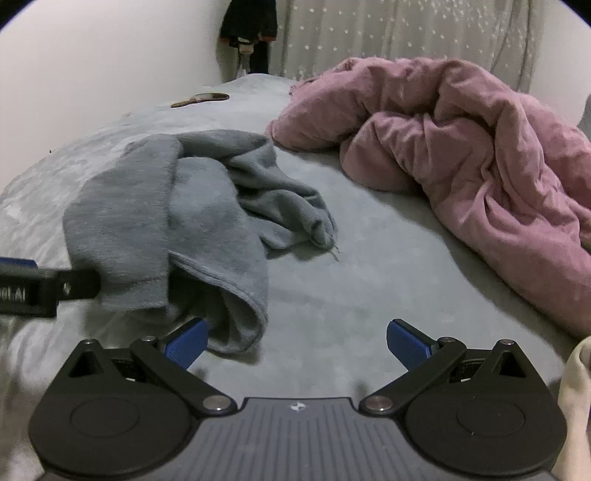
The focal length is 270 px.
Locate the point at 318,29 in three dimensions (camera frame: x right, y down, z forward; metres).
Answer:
(0.188, -1.934, 1.748)

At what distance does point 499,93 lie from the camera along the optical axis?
21.2 cm

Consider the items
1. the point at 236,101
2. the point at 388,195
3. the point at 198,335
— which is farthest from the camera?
the point at 236,101

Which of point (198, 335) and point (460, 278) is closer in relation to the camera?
point (198, 335)

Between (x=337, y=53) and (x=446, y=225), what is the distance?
7.526 feet

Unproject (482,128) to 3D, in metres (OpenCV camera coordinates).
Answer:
(0.226, -0.156, 0.251)

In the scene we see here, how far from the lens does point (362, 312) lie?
0.220m

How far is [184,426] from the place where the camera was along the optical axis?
0.150 ft

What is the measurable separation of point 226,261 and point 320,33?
2.492 meters

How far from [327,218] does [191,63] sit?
2.139 m

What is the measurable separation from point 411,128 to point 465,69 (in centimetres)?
11.4

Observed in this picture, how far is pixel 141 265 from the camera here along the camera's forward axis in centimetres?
15.4

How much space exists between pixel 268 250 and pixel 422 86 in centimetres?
29.7

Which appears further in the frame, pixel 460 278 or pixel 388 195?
pixel 388 195

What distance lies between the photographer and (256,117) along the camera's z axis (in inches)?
26.18

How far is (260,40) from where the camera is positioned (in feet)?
5.922

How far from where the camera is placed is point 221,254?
17.9 cm

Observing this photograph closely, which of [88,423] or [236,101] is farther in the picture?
[236,101]

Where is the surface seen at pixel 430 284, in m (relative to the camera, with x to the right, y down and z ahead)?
(0.137, 0.028, 0.257)

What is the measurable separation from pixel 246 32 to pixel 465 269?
2.358 metres

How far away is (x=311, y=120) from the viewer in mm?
434

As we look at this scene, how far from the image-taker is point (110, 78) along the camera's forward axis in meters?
1.009

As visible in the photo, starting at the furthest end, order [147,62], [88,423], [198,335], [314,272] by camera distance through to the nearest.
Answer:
1. [147,62]
2. [314,272]
3. [198,335]
4. [88,423]
